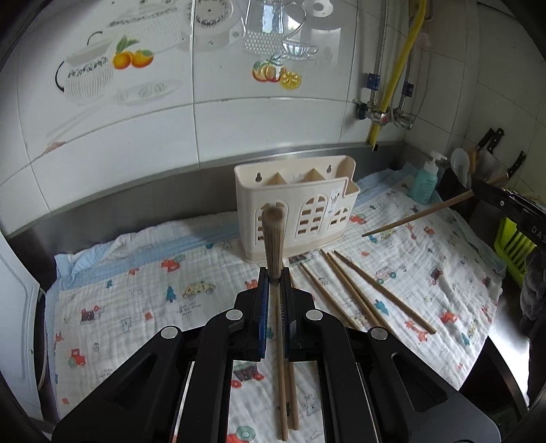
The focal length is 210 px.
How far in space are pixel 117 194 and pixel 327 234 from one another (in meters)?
0.366

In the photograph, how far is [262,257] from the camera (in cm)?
33.2

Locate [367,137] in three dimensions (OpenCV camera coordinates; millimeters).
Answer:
(254, -228, 512)

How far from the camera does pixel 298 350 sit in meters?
0.061

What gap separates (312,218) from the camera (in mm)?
307

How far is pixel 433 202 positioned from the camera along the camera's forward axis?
0.510 metres

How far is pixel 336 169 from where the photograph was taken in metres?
0.346

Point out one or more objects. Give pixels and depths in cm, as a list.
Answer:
- counter (137,300): 25.2 cm
- cream holder (297,205): 27.7 cm

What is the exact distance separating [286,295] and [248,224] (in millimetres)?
197

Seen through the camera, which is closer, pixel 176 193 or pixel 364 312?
pixel 364 312

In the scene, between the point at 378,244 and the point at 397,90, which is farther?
the point at 397,90

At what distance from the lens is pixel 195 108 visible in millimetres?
285

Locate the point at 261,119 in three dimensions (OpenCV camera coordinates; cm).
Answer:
(-2.5, -18.5, 35.4)

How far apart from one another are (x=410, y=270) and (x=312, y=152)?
311 millimetres

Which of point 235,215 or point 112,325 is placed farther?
point 235,215

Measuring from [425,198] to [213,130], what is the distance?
57.7 centimetres

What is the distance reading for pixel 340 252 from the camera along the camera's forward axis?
14.19 inches

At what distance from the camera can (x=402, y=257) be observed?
35.3 centimetres
